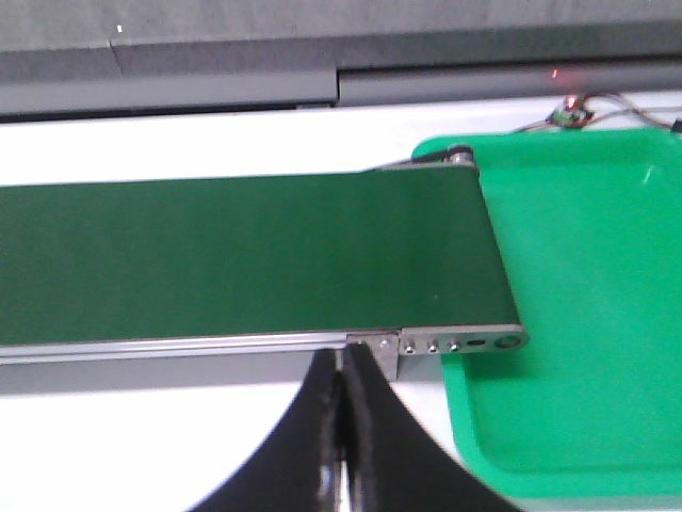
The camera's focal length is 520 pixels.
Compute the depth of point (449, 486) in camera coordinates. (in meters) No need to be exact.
0.06 m
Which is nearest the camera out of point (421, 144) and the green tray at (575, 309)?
the green tray at (575, 309)
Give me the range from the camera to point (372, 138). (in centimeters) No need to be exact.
55 cm
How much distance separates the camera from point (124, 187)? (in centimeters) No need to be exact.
42 cm
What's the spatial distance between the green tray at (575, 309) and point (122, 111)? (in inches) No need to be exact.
20 in
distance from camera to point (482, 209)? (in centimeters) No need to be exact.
39 cm
